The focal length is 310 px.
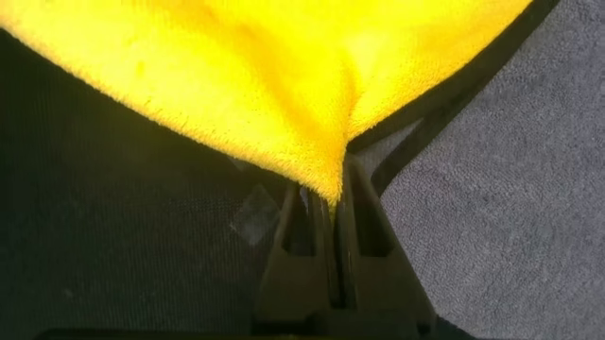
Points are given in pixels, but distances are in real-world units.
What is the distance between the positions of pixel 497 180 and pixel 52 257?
0.776 ft

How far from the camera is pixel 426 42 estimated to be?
0.148 metres

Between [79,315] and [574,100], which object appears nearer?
[79,315]

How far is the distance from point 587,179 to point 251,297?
206 mm

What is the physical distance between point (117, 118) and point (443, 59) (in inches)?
6.37

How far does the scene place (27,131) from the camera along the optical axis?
14.5 cm

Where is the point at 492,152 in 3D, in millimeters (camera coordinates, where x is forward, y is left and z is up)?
(170, -107, 12)

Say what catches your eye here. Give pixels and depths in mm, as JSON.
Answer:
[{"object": "grey towel", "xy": [511, 189], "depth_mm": 172}]

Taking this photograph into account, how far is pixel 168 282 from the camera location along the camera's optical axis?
15.8 centimetres

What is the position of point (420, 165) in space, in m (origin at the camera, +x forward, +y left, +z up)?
(0.163, -0.064, 0.004)

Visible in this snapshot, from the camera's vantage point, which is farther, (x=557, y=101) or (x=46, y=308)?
(x=557, y=101)

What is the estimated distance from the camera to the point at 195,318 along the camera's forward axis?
0.162 meters

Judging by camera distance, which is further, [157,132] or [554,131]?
[554,131]

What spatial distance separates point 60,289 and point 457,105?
0.225 m

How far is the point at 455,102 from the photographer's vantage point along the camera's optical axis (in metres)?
0.164

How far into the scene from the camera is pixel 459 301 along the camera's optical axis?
6.58 inches

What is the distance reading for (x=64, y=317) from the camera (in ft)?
0.497

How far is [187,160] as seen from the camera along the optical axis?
156mm
